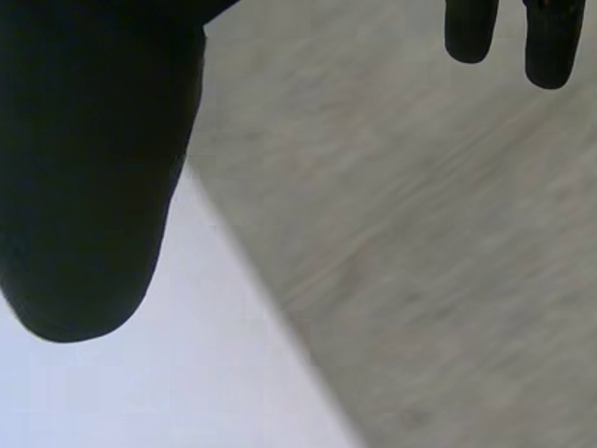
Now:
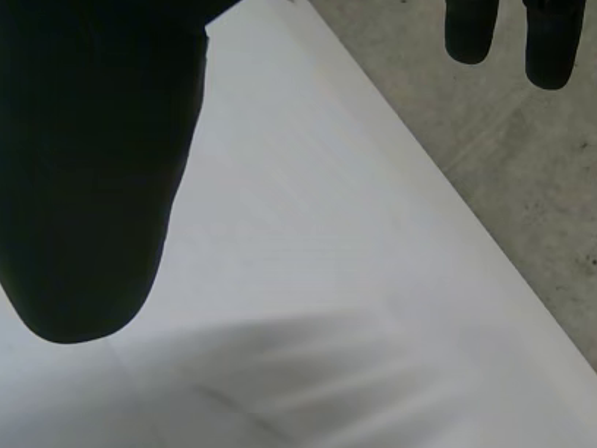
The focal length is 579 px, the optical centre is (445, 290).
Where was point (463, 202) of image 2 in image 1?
[292, 341]
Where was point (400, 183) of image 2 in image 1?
[205, 328]
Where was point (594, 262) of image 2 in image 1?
[421, 416]
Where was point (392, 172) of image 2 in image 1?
[200, 314]
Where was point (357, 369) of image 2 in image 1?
out of view
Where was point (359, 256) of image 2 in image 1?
[95, 434]
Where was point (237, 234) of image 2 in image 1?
out of view
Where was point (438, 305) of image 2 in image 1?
out of view
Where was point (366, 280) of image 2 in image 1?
out of view
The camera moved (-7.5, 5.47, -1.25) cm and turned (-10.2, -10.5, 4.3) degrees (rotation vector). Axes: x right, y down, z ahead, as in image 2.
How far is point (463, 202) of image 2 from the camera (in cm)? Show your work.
Same point in image 1: (292, 341)
Lens distortion: small
With the camera's turn undone = (292, 341) rotated by (10.2, 10.5, -4.3) degrees = (402, 245)
Disparity in x = 402 - 463 = -61 px
Pixels from centre = 402 - 445 = -43 px
Depth = (focal length * move right - pixels from centre * move ahead) / disparity = (579 * (-7.5) - (-43) * (-1.25)) / (-61) = (-4342.5 - 53.75) / (-61) = -4396.25 / (-61) = 72.1 cm
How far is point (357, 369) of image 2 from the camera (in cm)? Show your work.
Same point in image 1: out of view, so can't triangulate
Depth ~ 29.3 cm
